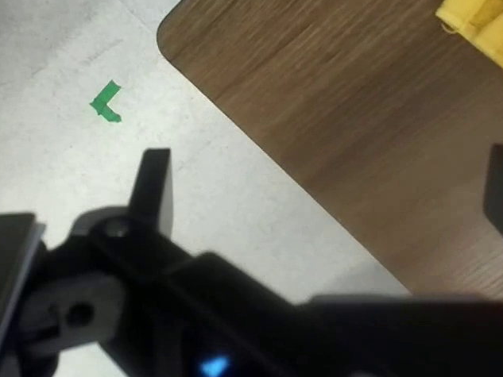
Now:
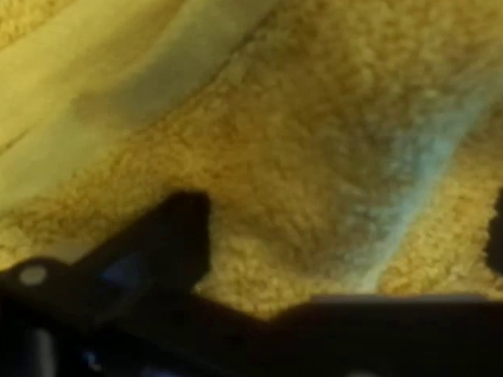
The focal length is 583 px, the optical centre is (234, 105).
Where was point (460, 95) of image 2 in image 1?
out of view
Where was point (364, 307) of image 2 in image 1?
on the gripper
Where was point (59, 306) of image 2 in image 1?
on the gripper
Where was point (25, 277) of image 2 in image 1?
on the gripper
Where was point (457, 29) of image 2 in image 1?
out of view
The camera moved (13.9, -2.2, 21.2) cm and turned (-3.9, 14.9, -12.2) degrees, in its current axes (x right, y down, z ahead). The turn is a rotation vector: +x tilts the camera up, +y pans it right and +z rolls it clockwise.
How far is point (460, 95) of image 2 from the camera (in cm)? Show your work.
In image 1: out of view, so can't triangulate
Estimated depth ≈ 12.4 cm
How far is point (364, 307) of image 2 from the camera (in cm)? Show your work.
In image 1: it moves with the camera, so can't triangulate
Estimated depth ≈ 9.2 cm
